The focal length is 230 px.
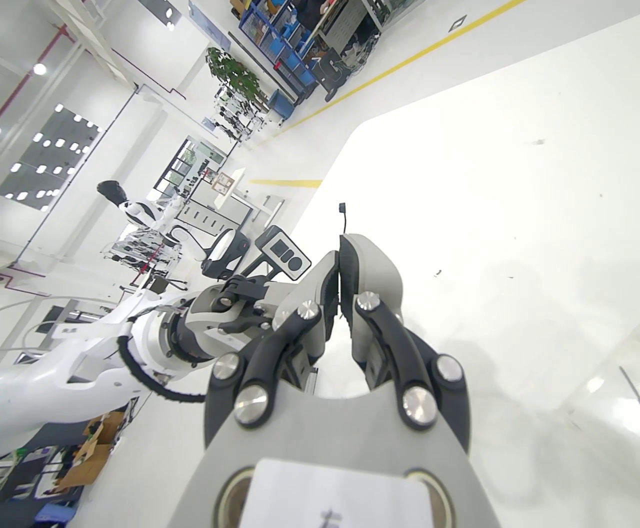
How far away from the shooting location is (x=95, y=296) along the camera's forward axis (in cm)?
465.2

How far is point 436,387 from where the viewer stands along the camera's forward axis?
0.217 feet

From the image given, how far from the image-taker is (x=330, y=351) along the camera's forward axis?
1.172 ft

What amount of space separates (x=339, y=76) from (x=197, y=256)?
3.306m

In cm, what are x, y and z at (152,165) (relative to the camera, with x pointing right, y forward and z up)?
(-458.7, 547.3, 198.8)

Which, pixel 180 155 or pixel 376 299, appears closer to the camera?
pixel 376 299

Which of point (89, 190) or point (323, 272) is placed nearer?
point (323, 272)

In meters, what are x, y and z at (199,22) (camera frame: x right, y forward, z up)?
(-2.476, 3.957, 3.985)

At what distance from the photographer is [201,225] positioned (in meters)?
3.177

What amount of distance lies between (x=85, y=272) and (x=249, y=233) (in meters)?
4.305

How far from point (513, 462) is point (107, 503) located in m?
4.179

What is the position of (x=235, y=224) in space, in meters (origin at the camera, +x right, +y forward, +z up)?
(-1.577, 3.387, 0.343)

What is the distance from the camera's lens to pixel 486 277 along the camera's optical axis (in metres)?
0.253

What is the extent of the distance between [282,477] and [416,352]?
0.046 meters

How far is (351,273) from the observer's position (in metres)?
0.109

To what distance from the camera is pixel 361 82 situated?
2.923 metres

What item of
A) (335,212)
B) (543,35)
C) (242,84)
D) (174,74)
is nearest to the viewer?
(335,212)

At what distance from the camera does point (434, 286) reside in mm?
290

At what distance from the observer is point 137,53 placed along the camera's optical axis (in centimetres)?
495.5

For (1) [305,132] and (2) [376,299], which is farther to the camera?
(1) [305,132]

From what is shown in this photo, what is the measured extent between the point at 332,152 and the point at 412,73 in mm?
1036

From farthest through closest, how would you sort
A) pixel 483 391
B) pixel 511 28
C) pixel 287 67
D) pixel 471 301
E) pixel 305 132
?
1. pixel 287 67
2. pixel 305 132
3. pixel 511 28
4. pixel 471 301
5. pixel 483 391

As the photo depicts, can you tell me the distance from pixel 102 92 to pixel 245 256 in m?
5.877
